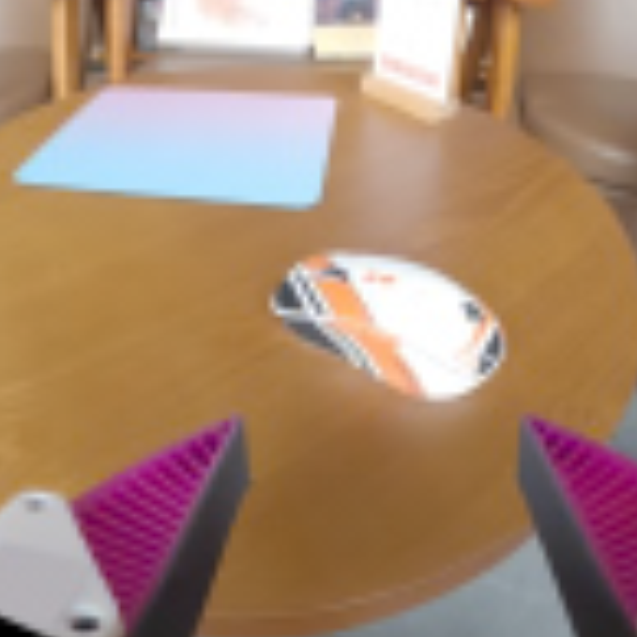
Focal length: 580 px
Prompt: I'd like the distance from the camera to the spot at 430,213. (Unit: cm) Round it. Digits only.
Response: 41

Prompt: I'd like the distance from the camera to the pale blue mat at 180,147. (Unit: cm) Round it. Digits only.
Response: 47

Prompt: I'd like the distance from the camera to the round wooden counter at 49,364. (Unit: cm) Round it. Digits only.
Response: 29

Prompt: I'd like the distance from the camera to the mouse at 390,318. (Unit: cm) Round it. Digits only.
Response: 28

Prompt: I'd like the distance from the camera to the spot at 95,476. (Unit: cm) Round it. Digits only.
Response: 24

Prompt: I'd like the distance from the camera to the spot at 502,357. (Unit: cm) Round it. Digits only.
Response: 31

